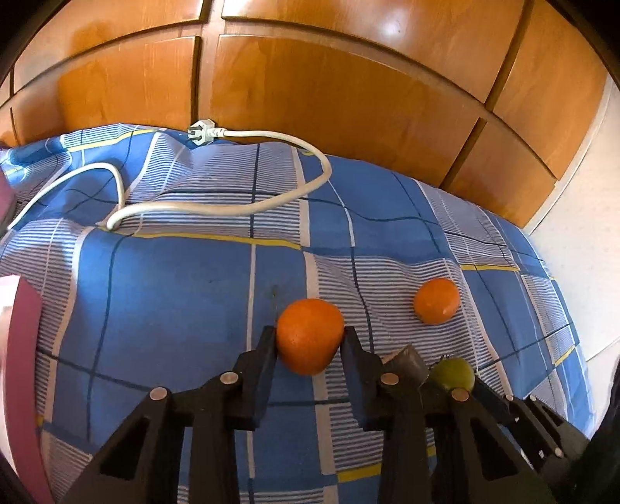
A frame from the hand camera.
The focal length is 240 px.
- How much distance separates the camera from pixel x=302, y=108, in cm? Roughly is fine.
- Roughly 24 cm.
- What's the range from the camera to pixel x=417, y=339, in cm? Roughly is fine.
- Roughly 15 cm.
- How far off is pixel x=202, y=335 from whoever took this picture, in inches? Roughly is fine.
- Roughly 5 in.
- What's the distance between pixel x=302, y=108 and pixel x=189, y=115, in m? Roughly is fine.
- Roughly 0.14 m.
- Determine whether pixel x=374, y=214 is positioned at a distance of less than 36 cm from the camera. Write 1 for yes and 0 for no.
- 1
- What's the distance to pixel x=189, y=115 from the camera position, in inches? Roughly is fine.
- Roughly 9 in.
